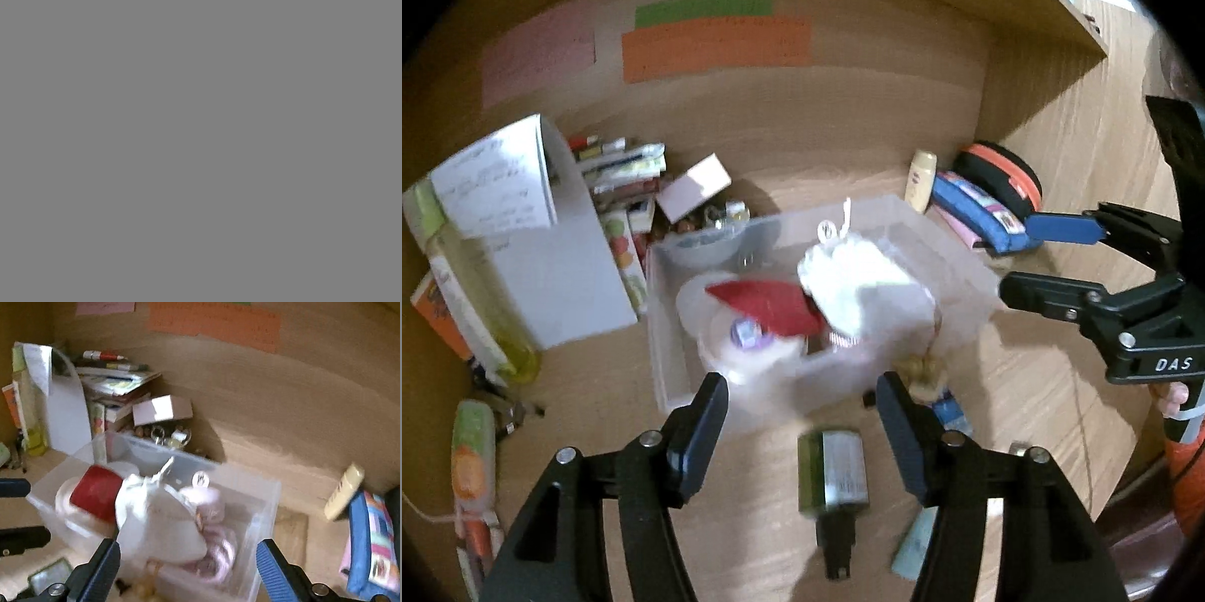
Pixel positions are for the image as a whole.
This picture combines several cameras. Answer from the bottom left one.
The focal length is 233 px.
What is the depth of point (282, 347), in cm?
26.3
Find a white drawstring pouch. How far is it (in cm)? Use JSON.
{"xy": [157, 524], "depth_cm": 19.3}
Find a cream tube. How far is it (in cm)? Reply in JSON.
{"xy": [345, 493], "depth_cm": 29.1}
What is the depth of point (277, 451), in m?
0.361
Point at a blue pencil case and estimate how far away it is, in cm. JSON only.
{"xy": [374, 547], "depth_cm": 21.3}
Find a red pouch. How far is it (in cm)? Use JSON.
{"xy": [97, 494], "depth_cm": 22.1}
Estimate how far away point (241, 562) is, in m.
0.262
